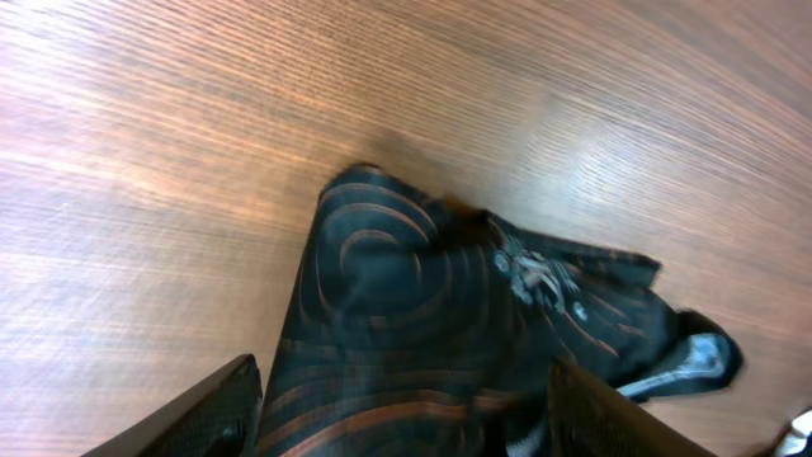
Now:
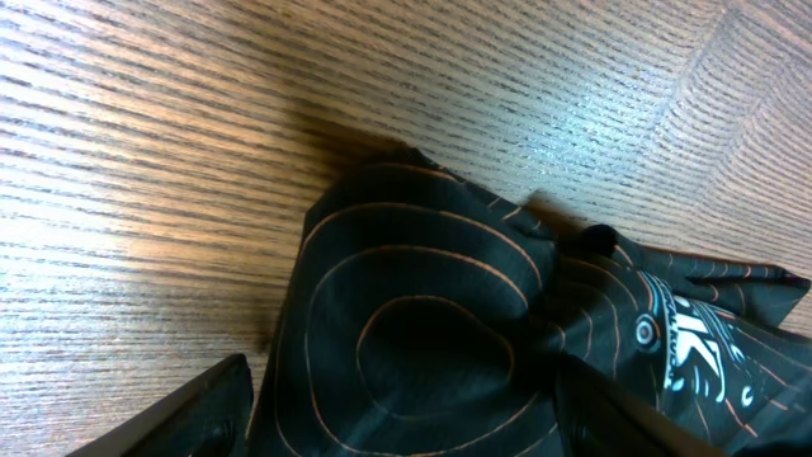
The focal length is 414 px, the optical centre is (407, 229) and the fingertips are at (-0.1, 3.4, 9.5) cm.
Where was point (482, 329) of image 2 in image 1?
[403, 250]
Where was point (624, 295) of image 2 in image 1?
[487, 240]
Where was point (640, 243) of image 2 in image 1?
[526, 228]
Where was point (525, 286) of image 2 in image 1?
[427, 231]
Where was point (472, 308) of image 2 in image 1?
[399, 239]
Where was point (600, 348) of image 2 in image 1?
[471, 266]
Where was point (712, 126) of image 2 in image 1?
[559, 157]
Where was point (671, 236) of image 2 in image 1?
[548, 225]
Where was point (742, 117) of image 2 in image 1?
[579, 152]
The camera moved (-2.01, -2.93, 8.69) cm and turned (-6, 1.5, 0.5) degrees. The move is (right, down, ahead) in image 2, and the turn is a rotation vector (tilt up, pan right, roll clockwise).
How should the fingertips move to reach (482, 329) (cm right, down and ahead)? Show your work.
Match in image 1: (403, 250)
Lens distortion: small
Corrected for the turn = (403, 250) rotated by (6, -1.5, -0.5) degrees = (392, 207)
Disparity in y = 207 - 329 = -122 px
Pixels from centre = 207 - 229 = -22 px
Depth = (focal length * move down - pixels from centre * move ahead) / disparity = (414 * (-2.93) - (-22) * 8.69) / (-122) = (-1213.02 - (-191.18)) / (-122) = -1021.84 / (-122) = 8.4 cm
Right of the camera = (x - centre x) * depth / focal length = (482 - 407) * 8.4 / 414 = 1.5 cm
Down from the camera = (y - centre y) * depth / focal length = (329 - 229) * 8.4 / 414 = 2.0 cm
Offset = (right, down, depth) - fingertips = (1.5, 2.0, 8.4) - (-0.1, 3.4, 9.5) = (1.6, -1.4, -1.1) cm
Between the fingers? maybe
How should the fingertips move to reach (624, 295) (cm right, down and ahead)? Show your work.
Match in image 1: (487, 240)
Lens distortion: small
Corrected for the turn = (487, 240) rotated by (6, -1.5, -0.5) degrees = (476, 196)
Disparity in x = 476 - 624 = -148 px
Pixels from centre = 476 - 407 = 69 px
Depth = (focal length * move right - pixels from centre * move ahead) / disparity = (414 * (-2.01) - 69 * 8.69) / (-148) = (-832.14 - 599.61) / (-148) = -1431.75 / (-148) = 9.7 cm
Right of the camera = (x - centre x) * depth / focal length = (624 - 407) * 9.7 / 414 = 5.1 cm
Down from the camera = (y - centre y) * depth / focal length = (295 - 229) * 9.7 / 414 = 1.5 cm
Offset = (right, down, depth) - fingertips = (5.1, 1.5, 9.7) - (-0.1, 3.4, 9.5) = (5.2, -1.9, 0.2) cm
Between the fingers? no
